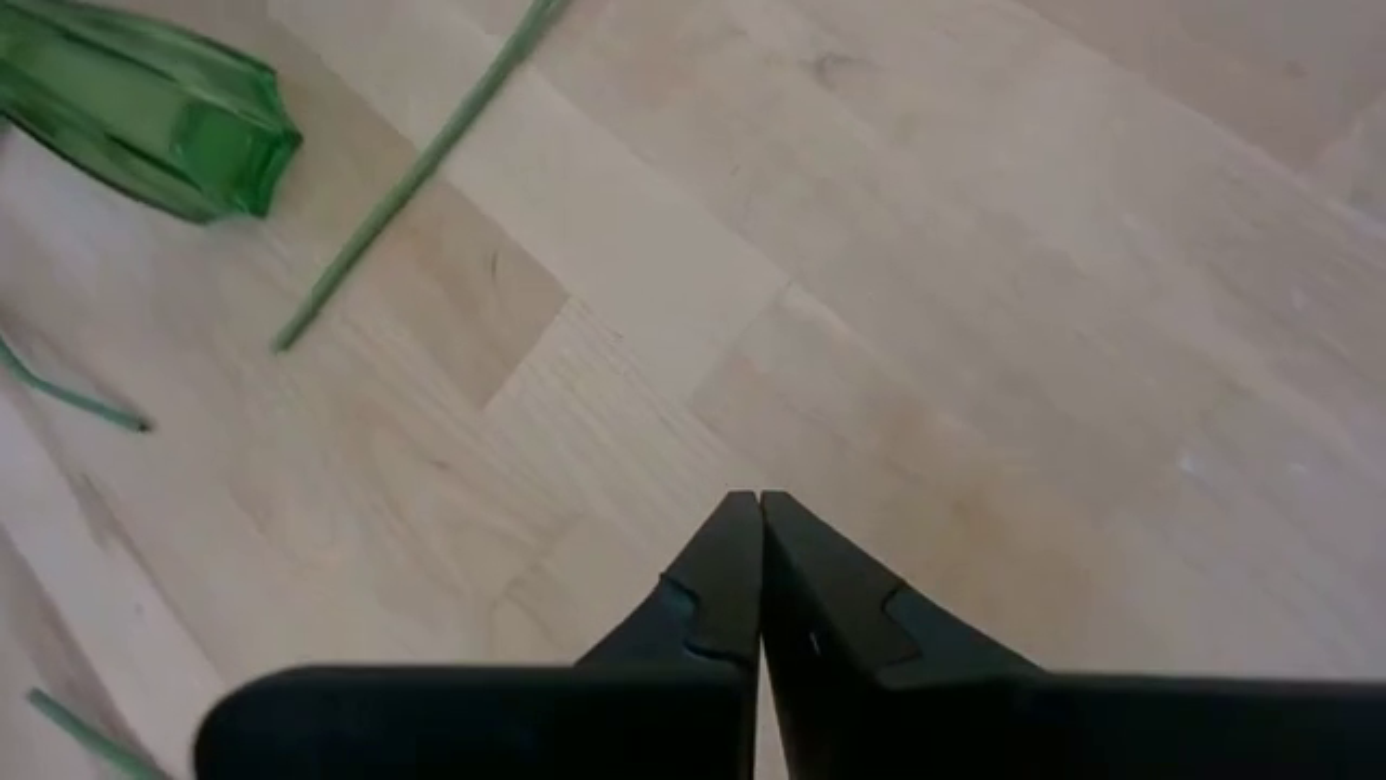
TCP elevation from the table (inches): 3
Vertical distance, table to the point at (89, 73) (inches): 2
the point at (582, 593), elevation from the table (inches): 0
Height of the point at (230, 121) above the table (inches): 1
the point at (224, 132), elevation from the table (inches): 1
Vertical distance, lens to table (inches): 8
